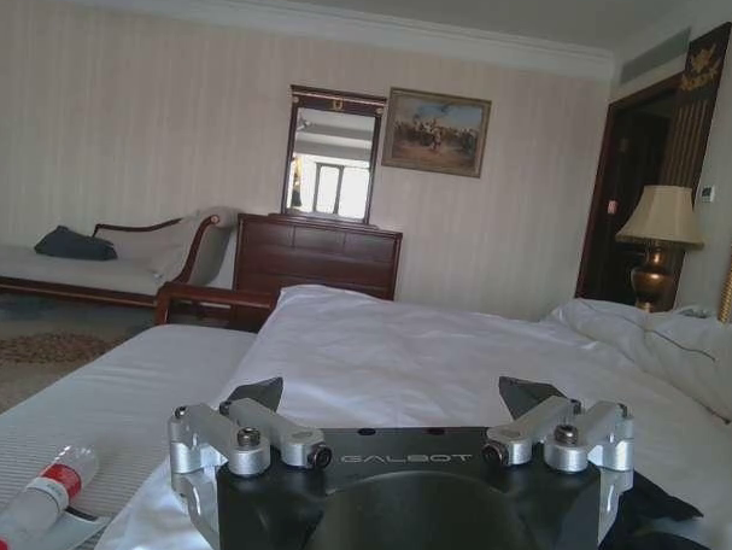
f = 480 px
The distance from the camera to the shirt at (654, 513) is 56 cm.
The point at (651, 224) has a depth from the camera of 251 cm.
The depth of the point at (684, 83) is 284 cm.
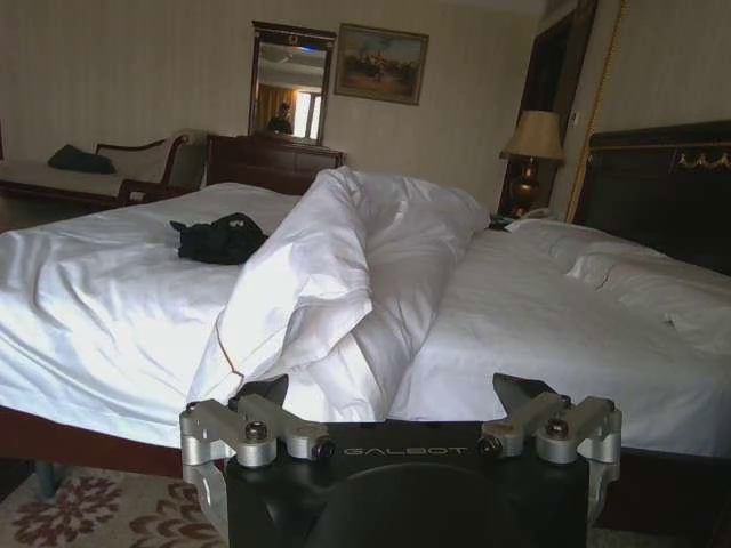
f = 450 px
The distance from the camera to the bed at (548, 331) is 99 cm.
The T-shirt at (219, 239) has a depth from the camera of 106 cm.
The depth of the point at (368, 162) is 425 cm.
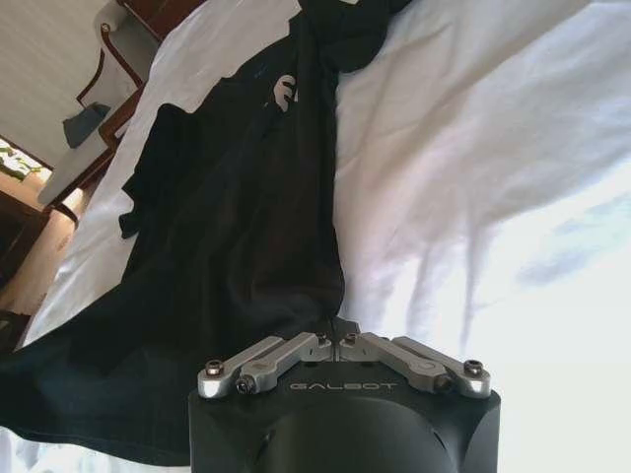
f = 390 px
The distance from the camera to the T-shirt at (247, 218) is 40 cm.
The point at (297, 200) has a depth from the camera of 34 cm.
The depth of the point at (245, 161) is 46 cm.
